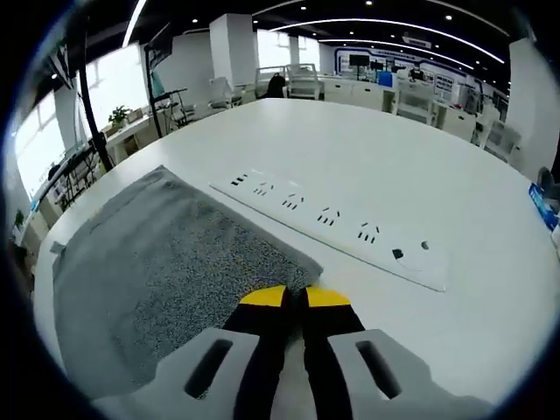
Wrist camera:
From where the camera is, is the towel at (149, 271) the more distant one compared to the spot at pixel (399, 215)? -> no
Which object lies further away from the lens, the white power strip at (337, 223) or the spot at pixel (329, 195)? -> spot at pixel (329, 195)
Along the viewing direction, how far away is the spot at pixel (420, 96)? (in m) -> 1.447
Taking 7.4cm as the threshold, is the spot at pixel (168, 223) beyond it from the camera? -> yes
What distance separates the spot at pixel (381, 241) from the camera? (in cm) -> 14.9
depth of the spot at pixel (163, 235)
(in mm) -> 160
